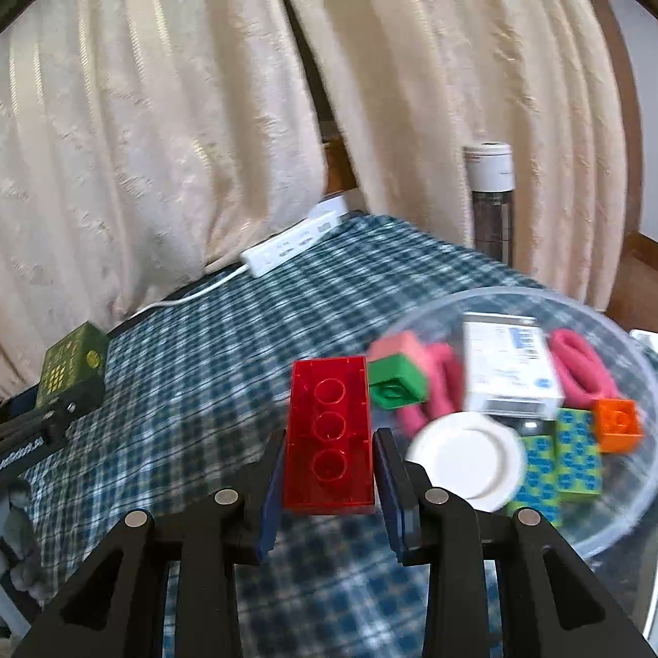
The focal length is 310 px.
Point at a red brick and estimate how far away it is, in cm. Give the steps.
Location: (330, 436)
Edge pixels: (286, 437), (372, 434)
Size in pixels = sqrt((372 - 286)**2 + (437 - 434)**2) = 86 px
Physical size ~ 3.3 cm
Distance = focal length * physical size / size in pixels = 310 * 3.3 / 86 = 11.9 cm
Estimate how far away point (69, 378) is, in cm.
15.9
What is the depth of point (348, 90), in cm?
43.1
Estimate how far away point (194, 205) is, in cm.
44.1
